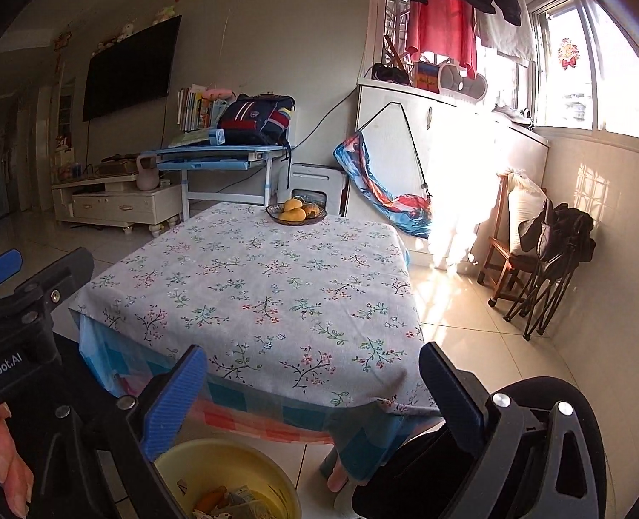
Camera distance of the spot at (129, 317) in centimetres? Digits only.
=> 26.6
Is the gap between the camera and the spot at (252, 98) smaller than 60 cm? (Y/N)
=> N.
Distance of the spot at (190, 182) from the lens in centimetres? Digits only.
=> 161.5
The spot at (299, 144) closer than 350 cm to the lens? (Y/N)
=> Y.
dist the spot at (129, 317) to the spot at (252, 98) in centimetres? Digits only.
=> 124.3
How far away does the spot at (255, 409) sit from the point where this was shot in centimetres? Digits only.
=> 30.8
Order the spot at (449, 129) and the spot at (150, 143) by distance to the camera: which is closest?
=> spot at (449, 129)
